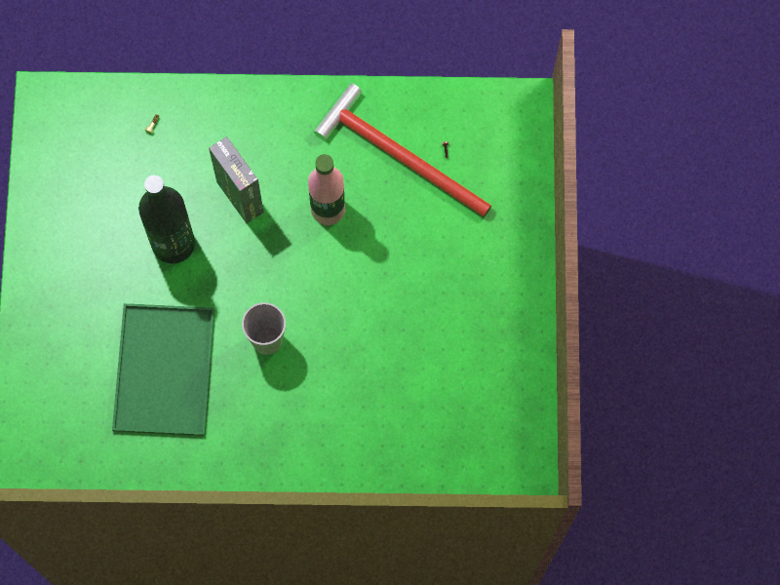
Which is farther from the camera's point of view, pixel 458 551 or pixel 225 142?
pixel 458 551

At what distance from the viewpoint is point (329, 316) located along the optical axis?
3.375 metres

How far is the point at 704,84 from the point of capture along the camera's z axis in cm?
447.7

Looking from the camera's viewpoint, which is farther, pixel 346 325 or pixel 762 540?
pixel 762 540

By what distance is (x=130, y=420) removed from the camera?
130.65 inches

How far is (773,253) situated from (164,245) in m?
1.623

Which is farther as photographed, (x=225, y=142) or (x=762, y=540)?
(x=762, y=540)

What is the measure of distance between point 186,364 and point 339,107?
1.727 feet

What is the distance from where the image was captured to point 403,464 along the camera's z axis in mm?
3303

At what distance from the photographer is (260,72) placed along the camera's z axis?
14.697ft

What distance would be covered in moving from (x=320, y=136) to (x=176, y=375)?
1.617 ft

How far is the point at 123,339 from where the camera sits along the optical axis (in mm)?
3359

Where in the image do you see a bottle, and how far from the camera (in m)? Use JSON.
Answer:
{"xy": [166, 221], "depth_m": 3.210}

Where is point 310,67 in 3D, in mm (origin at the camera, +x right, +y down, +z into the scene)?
(-181, -511, 4484)

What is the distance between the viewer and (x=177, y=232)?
3.263 m

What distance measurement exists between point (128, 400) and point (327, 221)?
18.02 inches

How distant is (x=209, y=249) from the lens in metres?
3.409

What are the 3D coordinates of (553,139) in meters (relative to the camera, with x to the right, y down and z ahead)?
(0.288, -0.269, 3.469)

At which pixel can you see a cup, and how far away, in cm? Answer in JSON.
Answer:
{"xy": [264, 327], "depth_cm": 336.4}
